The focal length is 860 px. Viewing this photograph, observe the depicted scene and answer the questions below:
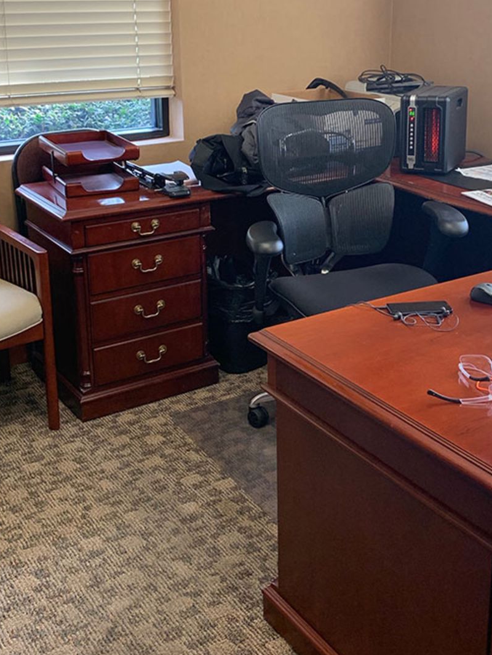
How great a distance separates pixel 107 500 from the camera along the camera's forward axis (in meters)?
2.59

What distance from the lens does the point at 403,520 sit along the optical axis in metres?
1.60

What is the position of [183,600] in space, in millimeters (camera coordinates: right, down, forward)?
(-150, 661, 2186)

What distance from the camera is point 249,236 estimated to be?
2609 mm

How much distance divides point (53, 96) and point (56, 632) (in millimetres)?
1983

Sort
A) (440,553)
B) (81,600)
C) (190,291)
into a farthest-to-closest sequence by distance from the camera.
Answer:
(190,291)
(81,600)
(440,553)

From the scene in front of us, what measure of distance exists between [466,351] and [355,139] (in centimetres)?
127

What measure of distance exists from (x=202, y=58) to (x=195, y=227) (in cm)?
83

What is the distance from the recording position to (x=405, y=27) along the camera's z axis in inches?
150

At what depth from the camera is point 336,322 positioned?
189 centimetres

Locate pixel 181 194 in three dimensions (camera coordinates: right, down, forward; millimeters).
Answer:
(-226, -470, 2996)

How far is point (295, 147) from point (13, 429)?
1.35 m

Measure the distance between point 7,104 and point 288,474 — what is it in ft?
6.40

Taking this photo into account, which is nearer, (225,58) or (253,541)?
(253,541)

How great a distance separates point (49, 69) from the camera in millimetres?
3230

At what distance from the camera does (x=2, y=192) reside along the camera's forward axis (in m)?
3.27

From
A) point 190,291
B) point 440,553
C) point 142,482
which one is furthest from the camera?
point 190,291

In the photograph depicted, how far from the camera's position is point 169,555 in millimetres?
2353

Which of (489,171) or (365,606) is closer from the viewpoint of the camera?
(365,606)

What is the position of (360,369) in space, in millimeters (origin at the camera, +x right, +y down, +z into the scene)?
(220, 79, 1650)

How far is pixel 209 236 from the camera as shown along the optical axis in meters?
3.52

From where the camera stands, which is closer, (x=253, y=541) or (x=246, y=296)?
(x=253, y=541)

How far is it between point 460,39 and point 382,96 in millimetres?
461
